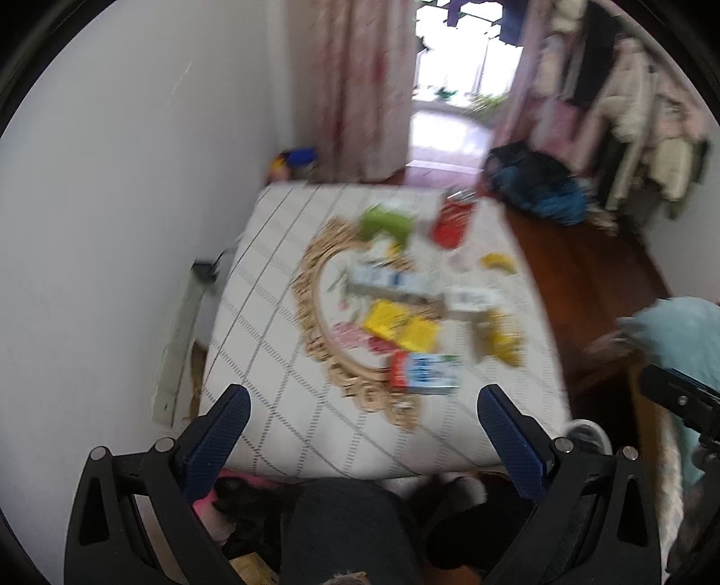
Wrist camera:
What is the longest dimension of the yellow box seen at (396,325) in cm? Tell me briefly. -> That's around 11.2 cm.
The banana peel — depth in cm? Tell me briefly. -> I'd say 48.6 cm.
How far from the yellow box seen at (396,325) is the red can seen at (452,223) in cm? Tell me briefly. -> About 20.6 cm, straight-line.
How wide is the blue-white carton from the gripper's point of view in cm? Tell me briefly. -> Around 5.5 cm across.
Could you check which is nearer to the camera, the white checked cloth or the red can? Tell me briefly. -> The white checked cloth.
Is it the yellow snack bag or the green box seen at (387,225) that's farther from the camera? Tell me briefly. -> The green box, it's more distant.
